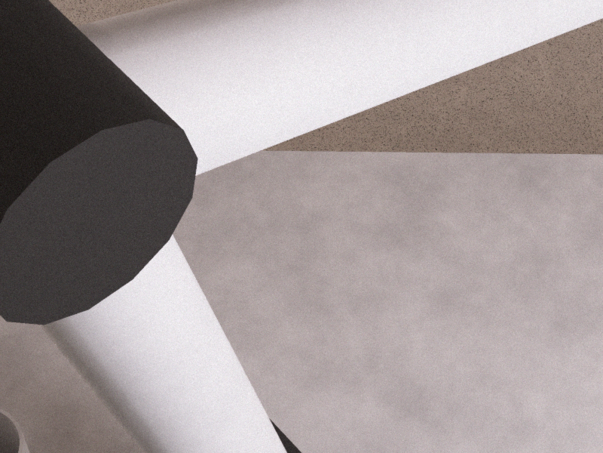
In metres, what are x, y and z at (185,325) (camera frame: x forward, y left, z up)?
(0.689, 0.059, -0.050)

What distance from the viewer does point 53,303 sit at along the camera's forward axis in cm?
55.7

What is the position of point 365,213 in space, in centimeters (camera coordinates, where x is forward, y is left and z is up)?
(134.8, -6.4, 1.3)

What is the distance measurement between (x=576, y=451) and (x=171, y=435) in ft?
1.757

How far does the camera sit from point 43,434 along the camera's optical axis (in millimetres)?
1207

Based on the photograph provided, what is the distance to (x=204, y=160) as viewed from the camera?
0.608 metres

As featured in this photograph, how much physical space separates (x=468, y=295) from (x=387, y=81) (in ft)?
2.070

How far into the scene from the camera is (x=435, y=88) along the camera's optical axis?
7.360 feet

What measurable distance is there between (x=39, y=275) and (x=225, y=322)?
74.1 centimetres

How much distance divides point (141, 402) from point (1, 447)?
495 mm

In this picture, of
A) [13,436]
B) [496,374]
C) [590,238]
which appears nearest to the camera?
[13,436]

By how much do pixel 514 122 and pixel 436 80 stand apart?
4.899 ft

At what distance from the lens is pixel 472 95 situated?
2235 millimetres

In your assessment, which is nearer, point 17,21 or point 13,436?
point 17,21

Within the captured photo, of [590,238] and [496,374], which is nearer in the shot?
[496,374]

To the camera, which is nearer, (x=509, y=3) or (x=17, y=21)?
(x=17, y=21)

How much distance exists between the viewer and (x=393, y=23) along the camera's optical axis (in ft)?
2.229

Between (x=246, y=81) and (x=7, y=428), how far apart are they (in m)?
0.623

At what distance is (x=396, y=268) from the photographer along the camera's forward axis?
4.296ft

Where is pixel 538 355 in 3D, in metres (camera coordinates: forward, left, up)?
(1.253, -0.218, -0.118)

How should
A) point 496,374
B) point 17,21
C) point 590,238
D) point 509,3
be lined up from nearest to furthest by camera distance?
point 17,21 < point 509,3 < point 496,374 < point 590,238

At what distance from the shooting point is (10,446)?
3.841 feet

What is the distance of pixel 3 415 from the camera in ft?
3.674
